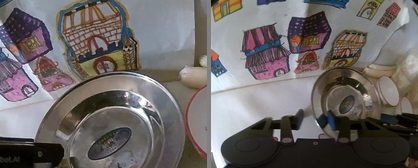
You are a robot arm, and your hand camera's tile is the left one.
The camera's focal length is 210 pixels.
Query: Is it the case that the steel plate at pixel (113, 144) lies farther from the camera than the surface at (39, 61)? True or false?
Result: false
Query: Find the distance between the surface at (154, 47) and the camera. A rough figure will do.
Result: around 21 cm
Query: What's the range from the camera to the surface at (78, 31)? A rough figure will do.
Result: around 21 cm
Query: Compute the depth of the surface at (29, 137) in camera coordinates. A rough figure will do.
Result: around 26 cm
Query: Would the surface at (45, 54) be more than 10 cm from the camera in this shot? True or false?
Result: true
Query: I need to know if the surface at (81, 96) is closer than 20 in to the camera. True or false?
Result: true
